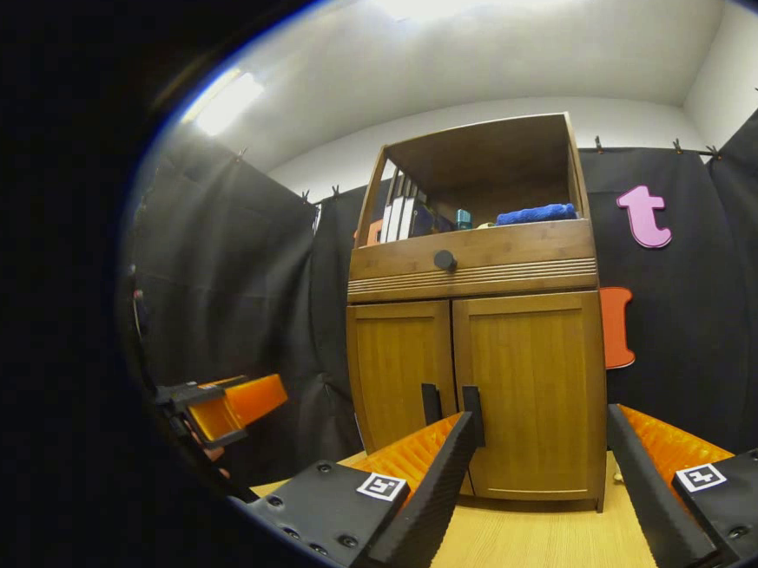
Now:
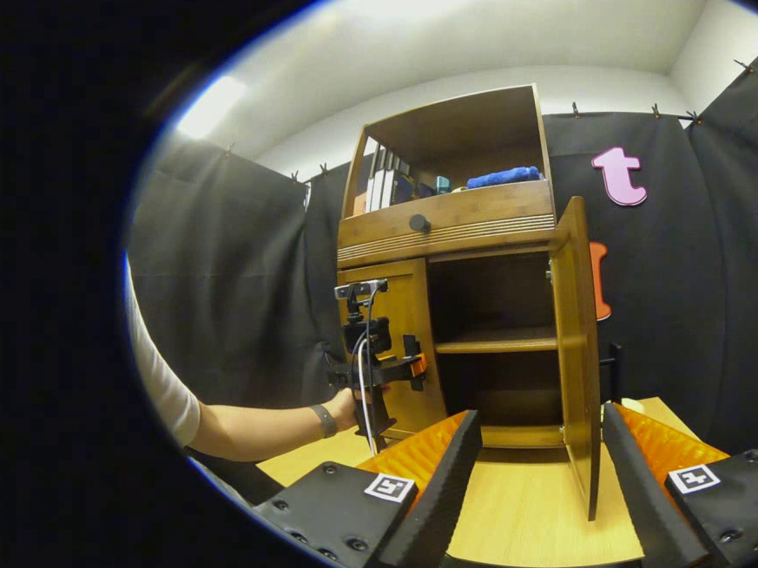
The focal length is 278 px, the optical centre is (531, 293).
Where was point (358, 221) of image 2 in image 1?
[373, 252]
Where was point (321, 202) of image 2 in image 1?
[331, 227]
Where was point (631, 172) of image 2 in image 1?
[656, 212]
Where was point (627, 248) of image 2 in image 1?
[652, 292]
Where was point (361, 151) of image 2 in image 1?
[379, 174]
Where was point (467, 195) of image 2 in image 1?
[498, 232]
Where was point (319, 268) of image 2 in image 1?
[325, 297]
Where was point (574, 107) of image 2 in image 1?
[597, 142]
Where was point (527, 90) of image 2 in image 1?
[558, 119]
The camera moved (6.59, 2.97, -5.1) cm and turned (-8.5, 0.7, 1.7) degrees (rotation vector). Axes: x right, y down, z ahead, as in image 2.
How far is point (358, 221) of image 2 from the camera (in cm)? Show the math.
Match in image 1: (373, 252)
Lens distortion: too large to triangulate
Depth by eye: about 61.4 cm
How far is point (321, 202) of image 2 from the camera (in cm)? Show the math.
Match in image 1: (331, 227)
Lens distortion: too large to triangulate
Depth by eye: about 115.7 cm
